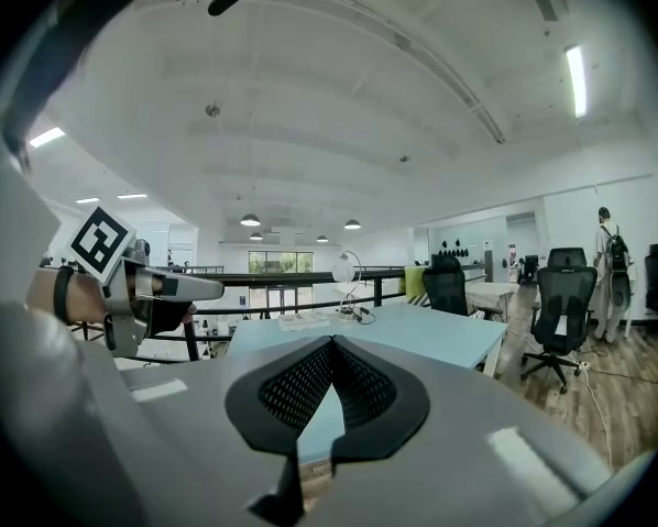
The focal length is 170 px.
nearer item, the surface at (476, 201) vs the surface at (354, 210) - the surface at (476, 201)
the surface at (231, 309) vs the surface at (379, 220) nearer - the surface at (231, 309)
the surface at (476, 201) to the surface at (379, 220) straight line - 2.9 metres
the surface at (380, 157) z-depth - 3.3 metres
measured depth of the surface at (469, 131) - 1.9 metres
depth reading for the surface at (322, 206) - 5.4 metres
